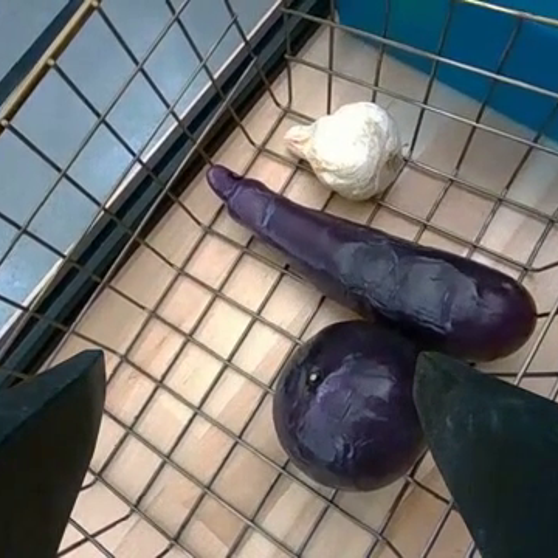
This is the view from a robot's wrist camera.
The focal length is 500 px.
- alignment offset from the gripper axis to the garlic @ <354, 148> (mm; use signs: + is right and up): (52, 35)
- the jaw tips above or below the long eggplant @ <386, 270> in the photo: below
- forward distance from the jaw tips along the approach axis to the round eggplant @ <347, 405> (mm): 61
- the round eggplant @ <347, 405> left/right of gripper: right
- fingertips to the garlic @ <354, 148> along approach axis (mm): 146
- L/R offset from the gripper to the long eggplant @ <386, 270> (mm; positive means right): 60
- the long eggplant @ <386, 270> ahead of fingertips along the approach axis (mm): 106
